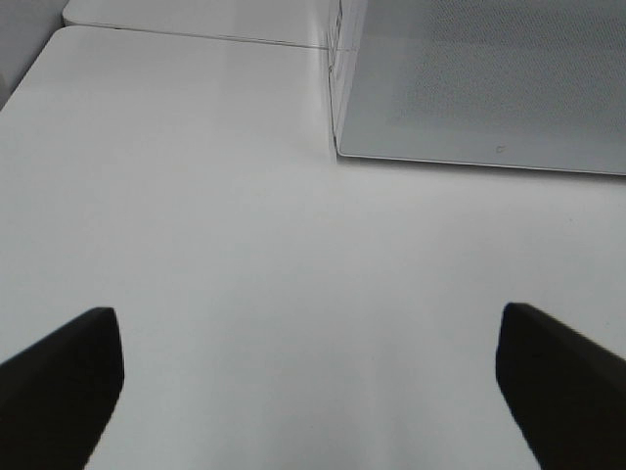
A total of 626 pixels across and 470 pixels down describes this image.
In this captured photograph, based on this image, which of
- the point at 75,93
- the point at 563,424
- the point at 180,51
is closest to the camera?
the point at 563,424

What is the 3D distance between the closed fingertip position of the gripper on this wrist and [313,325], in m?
0.26

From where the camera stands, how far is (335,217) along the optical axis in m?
0.45

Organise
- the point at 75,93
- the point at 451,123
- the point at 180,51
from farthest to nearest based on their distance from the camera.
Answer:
the point at 180,51 → the point at 75,93 → the point at 451,123

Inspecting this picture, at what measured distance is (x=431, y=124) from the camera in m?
0.46

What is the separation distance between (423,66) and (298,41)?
11.94 inches

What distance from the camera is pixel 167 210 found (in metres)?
0.44

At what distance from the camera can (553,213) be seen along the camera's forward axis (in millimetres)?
468

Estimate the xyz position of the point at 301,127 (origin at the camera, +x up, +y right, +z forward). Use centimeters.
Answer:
(9.5, -1.0, 53.5)

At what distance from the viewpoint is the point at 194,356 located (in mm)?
345

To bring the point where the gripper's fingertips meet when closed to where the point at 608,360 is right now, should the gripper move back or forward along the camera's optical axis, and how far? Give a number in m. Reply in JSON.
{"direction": "back", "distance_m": 0.030}

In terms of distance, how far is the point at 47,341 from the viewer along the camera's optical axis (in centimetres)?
9.8

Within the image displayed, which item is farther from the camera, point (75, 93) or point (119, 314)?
point (75, 93)

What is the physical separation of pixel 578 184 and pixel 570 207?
3.8 centimetres

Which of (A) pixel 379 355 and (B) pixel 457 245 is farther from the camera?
(B) pixel 457 245

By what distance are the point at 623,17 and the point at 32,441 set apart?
0.45 meters

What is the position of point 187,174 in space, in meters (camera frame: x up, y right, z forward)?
(0.038, -0.120, 0.470)

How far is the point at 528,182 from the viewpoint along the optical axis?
0.50 meters

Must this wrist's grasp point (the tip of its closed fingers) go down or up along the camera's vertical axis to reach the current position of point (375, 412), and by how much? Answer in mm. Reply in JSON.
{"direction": "down", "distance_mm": 103}

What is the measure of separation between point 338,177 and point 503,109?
163 millimetres

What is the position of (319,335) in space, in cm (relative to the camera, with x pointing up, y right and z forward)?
(-9.2, 0.6, 36.5)

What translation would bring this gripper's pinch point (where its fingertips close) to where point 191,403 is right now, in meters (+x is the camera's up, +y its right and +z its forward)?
(-0.095, -0.080, 0.203)

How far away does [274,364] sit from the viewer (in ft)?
1.14

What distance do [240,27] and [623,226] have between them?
0.53 meters

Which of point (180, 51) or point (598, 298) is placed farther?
point (180, 51)

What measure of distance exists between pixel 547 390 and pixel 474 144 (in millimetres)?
402

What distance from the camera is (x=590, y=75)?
415 mm
